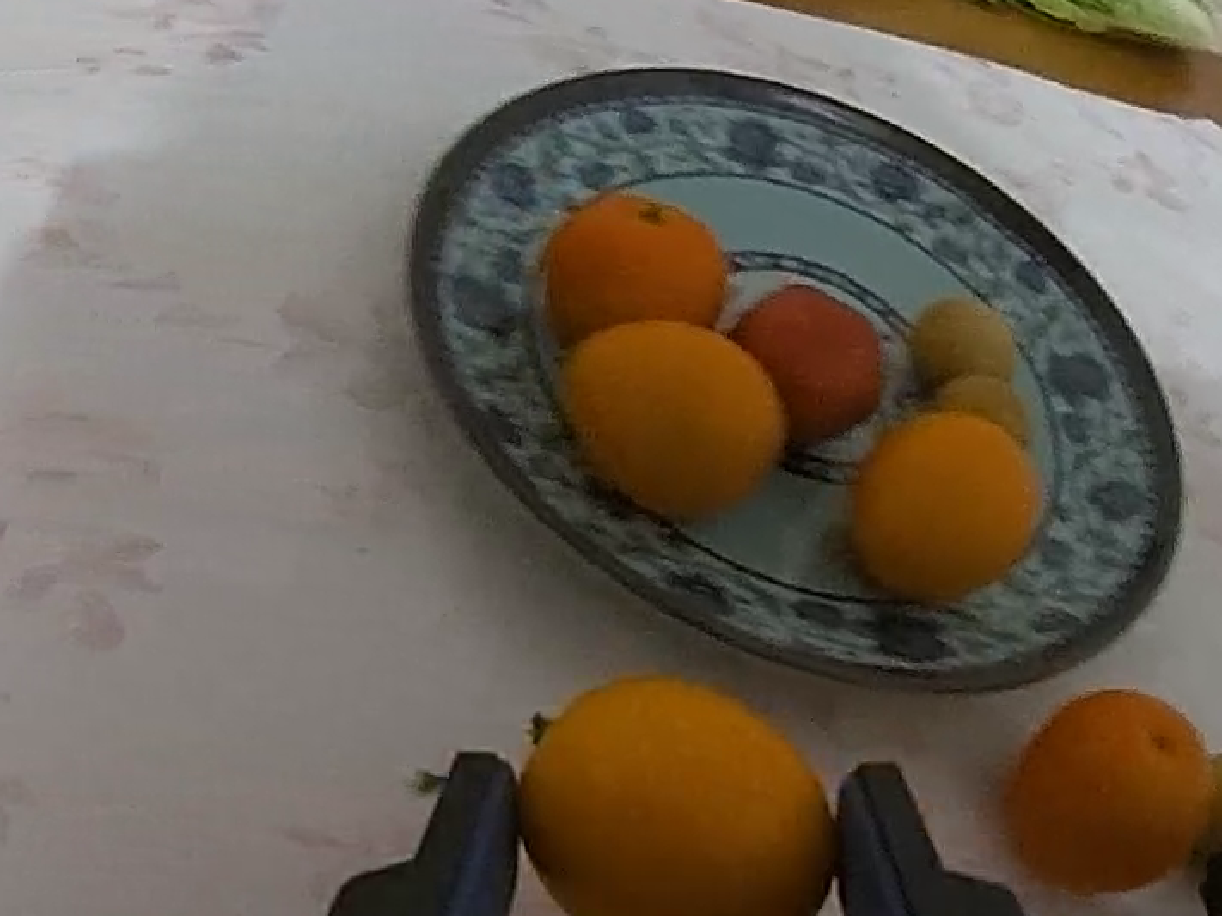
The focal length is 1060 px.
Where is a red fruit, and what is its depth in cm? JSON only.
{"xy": [820, 346], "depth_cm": 19.0}
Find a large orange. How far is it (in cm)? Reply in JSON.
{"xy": [678, 827], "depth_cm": 11.0}
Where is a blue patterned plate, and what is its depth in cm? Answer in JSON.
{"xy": [820, 191], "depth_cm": 26.4}
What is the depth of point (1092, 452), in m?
0.230
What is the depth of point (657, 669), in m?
0.176
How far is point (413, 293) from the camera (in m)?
0.183
